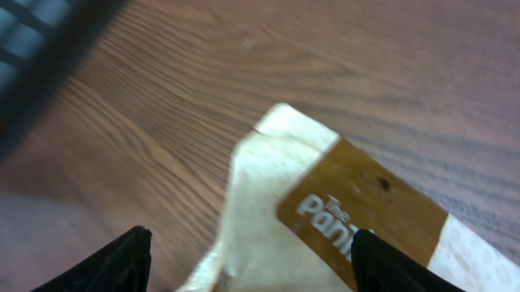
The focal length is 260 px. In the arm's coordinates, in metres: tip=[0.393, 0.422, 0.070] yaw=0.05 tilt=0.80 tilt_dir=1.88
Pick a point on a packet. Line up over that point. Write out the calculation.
Packet: pixel (296, 255)
Spot straight below the gripper: (288, 240)
Gap right in the image: about 0.005 m
Gap up in the image: about -0.008 m
Image right, in the arm's axes = (cos(yaw), sin(yaw)) = (cos(0.05), sin(0.05)) = (0.999, 0.050)
Image up, in the arm's axes = (-sin(yaw), cos(yaw)) = (-0.050, 0.999)
Move = gap right * image right + gap up * image up = 0.005 * (0.999, 0.050) + (-0.008) * (-0.050, 0.999) = (0.005, -0.008) m
Target = tip + move = (0.393, 0.422) + (0.005, -0.008) = (0.398, 0.414) m
Distance to move = sqrt(0.005^2 + (-0.008)^2) = 0.009 m
Lined up already (within 0.02 m)? 0.009 < 0.02, so yes
